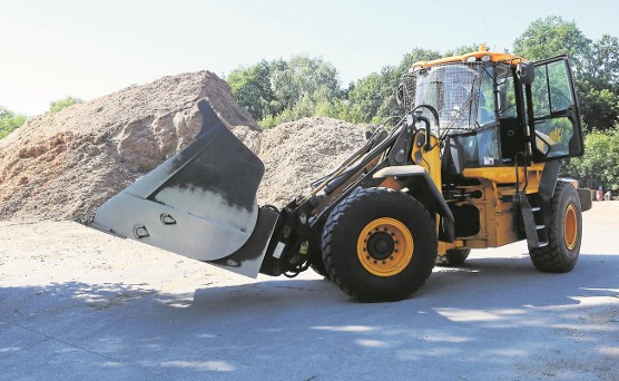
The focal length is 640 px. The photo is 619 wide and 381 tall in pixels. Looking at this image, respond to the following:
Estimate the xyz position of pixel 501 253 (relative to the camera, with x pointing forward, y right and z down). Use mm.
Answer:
(11278, 3395, 1112)

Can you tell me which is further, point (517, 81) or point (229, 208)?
point (517, 81)

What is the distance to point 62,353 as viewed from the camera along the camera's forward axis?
5.00m

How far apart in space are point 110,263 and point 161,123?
17.0 meters

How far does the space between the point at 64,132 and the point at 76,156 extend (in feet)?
8.27

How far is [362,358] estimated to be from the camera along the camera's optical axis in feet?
15.2

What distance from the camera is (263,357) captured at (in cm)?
474

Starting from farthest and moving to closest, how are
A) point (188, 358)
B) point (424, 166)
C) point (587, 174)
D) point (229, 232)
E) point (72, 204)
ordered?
point (587, 174) > point (72, 204) > point (424, 166) > point (229, 232) > point (188, 358)

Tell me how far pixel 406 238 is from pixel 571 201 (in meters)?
3.33

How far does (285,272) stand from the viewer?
6867 mm

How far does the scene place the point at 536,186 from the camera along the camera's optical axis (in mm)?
8475

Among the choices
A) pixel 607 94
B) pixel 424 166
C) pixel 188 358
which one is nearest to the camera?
pixel 188 358

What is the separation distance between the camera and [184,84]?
100 ft

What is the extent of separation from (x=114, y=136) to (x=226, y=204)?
22323 millimetres

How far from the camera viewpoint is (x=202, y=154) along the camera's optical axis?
20.2 ft

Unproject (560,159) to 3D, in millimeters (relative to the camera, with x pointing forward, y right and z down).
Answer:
(8625, 3391, -413)

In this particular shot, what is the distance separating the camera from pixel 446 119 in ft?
26.0

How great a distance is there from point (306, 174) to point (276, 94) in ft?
165

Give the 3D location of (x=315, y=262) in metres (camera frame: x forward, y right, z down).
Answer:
(7.63, 0.07, 0.86)

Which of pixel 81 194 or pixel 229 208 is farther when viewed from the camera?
pixel 81 194

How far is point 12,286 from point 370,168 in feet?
16.3

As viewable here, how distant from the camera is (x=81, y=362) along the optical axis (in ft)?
15.6

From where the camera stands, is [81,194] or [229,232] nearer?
[229,232]
